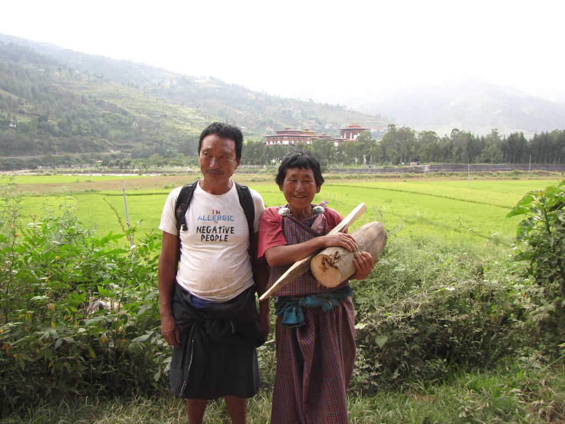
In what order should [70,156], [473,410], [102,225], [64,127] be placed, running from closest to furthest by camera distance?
[473,410], [102,225], [70,156], [64,127]

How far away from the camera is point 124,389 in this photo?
7.74 feet

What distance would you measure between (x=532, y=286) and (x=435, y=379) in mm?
1169

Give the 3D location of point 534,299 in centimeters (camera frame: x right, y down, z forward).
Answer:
(201, 70, 290)

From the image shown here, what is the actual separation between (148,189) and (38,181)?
20.5 feet

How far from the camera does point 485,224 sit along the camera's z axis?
1288cm

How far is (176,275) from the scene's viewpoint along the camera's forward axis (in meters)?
1.94

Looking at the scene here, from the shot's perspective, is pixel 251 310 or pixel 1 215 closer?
pixel 251 310

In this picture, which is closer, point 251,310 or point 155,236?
point 251,310

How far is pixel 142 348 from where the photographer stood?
89.3 inches

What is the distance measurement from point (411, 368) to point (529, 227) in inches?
57.4

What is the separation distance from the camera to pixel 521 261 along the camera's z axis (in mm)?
3133

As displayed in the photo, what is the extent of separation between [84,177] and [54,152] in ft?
28.9

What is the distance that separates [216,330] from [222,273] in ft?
0.96

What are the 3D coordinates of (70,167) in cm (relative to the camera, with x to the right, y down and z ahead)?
(-1776, -372, 3039)

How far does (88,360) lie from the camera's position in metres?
2.30

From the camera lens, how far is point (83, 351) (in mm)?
2295

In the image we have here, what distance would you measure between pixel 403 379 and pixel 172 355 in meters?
1.63

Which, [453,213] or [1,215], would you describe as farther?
[453,213]

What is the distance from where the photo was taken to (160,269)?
6.21 ft

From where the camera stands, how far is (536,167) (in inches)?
1321

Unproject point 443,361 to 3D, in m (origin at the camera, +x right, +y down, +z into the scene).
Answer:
(1.18, 1.10, 2.67)

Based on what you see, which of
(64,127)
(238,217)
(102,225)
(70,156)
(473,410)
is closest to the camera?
(238,217)
